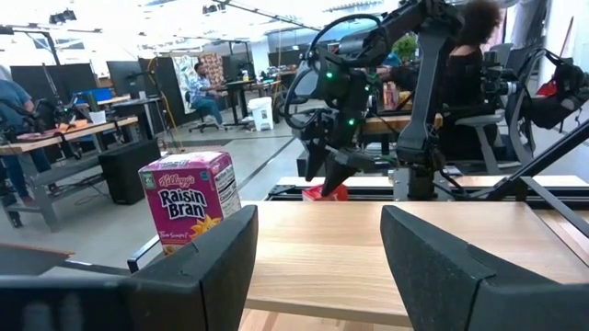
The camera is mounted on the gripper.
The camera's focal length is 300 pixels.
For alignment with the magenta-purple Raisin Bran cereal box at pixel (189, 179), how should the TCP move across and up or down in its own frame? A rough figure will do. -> 10 cm to the left, 4 cm down.
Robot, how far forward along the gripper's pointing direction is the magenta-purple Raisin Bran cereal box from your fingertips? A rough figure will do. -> 14 cm.
